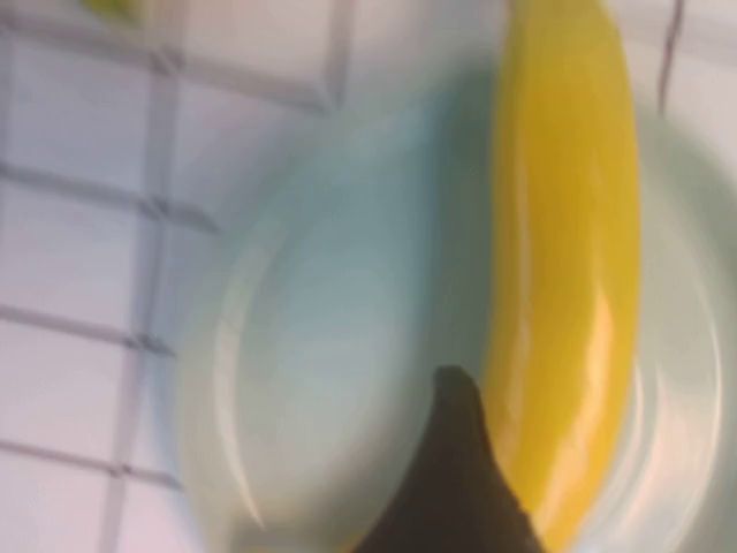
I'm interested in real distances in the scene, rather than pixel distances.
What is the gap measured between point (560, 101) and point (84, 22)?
138 mm

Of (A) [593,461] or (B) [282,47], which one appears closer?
(A) [593,461]

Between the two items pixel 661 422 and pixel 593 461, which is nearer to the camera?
pixel 593 461

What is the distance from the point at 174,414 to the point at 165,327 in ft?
0.094

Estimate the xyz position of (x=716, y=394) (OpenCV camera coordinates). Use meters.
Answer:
(0.113, 0.035, 0.220)

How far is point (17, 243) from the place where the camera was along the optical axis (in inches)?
8.41

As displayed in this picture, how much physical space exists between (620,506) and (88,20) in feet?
0.727

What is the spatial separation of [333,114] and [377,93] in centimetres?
1.5

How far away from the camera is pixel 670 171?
0.208 m

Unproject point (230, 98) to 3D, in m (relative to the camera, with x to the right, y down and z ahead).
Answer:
(-0.038, -0.056, 0.209)

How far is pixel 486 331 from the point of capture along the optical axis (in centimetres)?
21.7

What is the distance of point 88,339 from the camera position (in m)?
0.218

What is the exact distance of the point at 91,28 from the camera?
0.673 ft

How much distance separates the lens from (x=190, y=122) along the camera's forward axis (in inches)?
8.28

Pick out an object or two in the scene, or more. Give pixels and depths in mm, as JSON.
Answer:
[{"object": "banana", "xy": [564, 230], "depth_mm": 171}, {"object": "plate", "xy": [347, 312], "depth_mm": 216}]

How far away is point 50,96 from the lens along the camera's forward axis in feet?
0.683

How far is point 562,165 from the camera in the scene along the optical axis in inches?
6.69
